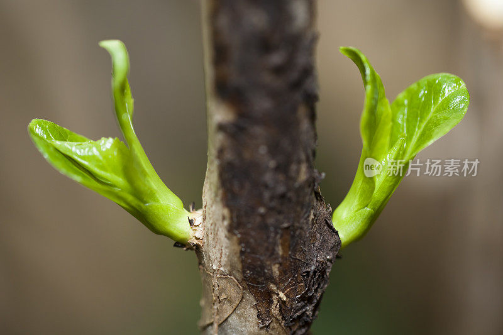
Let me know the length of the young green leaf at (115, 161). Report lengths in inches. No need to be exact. 1
